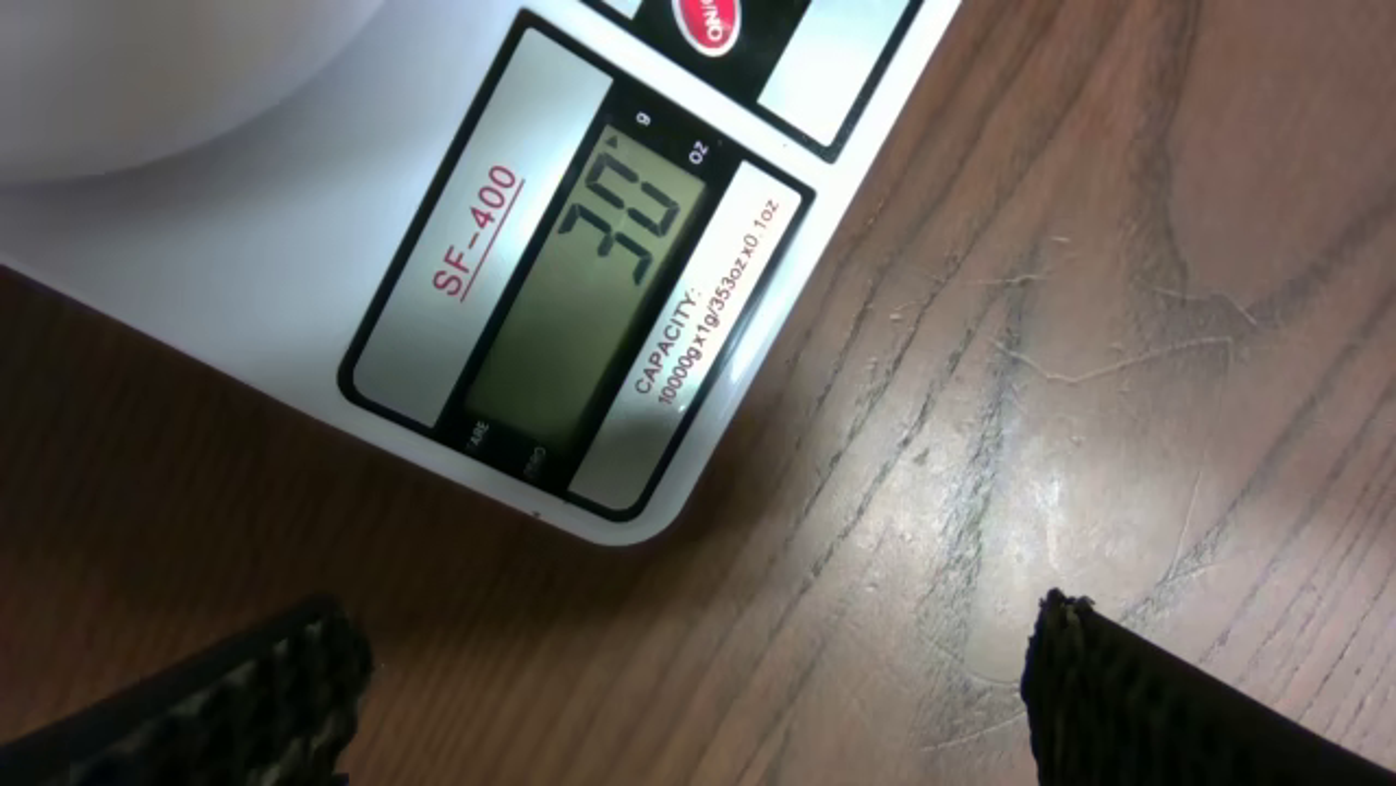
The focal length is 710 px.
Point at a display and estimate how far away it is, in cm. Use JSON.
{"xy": [603, 260], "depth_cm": 12.0}
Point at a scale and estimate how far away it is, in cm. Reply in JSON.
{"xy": [487, 254], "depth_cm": 11.6}
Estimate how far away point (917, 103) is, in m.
0.139
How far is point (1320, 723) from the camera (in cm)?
16.5
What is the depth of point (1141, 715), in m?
0.076
